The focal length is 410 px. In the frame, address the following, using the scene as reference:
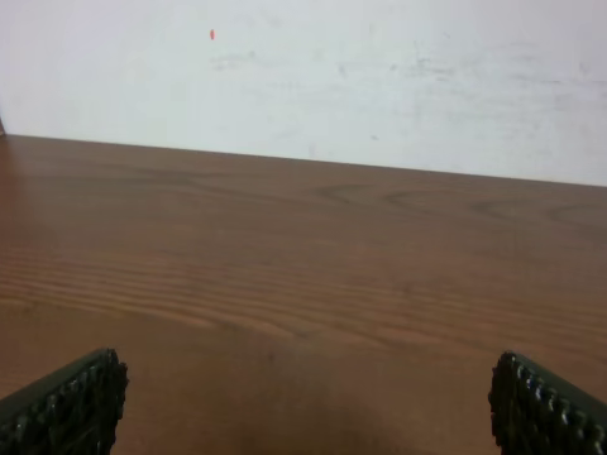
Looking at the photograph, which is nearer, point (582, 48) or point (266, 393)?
point (266, 393)

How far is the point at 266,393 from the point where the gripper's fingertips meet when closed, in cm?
20.1

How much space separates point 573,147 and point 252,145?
1.503ft

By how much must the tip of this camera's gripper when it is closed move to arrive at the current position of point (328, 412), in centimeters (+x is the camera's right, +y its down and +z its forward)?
(1.5, 8.7, 17.3)

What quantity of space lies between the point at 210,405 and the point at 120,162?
42.5cm

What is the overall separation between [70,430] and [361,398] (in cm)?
23.0

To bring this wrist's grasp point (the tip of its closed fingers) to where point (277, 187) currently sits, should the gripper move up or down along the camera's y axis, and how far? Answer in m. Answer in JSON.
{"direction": "up", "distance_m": 0.086}

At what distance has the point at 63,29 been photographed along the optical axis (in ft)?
1.820

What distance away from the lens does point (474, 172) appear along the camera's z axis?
600 mm

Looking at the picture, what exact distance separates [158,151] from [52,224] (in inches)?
8.53

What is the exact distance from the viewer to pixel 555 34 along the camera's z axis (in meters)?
0.496

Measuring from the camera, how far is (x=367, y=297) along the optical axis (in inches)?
14.35

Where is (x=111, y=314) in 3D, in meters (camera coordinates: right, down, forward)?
(-0.155, 0.070, 0.335)

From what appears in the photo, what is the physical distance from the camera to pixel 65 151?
608 mm

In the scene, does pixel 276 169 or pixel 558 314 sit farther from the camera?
pixel 276 169

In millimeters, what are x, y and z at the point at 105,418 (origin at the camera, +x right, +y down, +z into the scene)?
(-43, 41, 89)

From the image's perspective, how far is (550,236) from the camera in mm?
467

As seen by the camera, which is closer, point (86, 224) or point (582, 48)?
point (86, 224)

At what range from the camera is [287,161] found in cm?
61.0

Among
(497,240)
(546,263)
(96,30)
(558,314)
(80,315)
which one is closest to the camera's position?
(80,315)

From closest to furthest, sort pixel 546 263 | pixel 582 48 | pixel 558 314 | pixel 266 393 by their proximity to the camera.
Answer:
pixel 266 393 < pixel 558 314 < pixel 546 263 < pixel 582 48

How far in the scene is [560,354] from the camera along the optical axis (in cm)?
31.8

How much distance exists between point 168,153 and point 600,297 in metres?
0.565

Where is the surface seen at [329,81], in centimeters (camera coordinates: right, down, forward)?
(3.5, -19.7, 55.4)

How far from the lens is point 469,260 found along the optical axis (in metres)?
0.418

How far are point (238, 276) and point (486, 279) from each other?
9.35 inches

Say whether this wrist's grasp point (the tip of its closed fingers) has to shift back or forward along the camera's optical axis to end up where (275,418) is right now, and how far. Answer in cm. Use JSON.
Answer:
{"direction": "forward", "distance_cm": 16.8}
